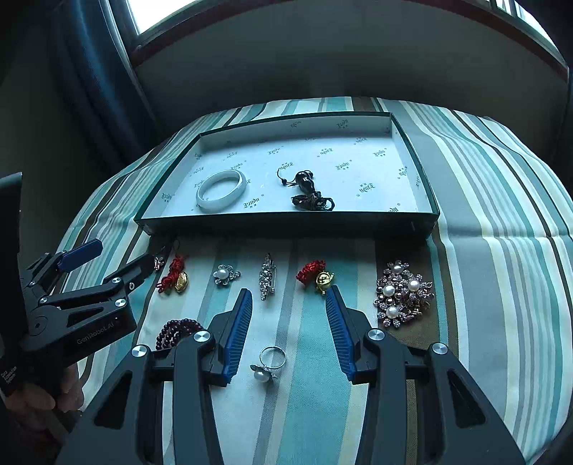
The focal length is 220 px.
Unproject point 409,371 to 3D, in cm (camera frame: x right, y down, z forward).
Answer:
(4.5, 4.9, 6.2)

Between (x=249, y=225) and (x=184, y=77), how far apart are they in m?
0.860

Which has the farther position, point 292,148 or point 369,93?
point 369,93

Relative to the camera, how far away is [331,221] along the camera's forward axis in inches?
6.92

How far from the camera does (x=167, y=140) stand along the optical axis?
21.77 inches

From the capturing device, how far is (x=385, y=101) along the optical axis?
420 millimetres

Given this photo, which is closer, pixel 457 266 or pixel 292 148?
pixel 457 266

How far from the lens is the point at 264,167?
28.4 centimetres

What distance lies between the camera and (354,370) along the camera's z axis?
6.4cm

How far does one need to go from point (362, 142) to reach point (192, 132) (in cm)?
45.6

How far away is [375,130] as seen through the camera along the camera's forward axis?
0.942 feet

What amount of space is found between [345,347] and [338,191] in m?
0.182

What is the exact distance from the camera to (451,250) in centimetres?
15.9

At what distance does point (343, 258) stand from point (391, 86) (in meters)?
0.728

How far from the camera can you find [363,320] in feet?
0.288

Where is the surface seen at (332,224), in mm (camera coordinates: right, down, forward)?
(36, -12, 179)

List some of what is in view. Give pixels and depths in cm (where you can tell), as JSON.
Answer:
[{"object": "striped cloth", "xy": [501, 250]}, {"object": "white bangle", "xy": [221, 190]}, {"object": "crystal brooch", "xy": [267, 281], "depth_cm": 17.4}, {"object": "pearl ring", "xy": [269, 365]}, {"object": "shallow green box", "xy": [287, 224], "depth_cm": 18.8}, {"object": "pearl flower", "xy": [226, 274], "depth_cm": 18.9}]
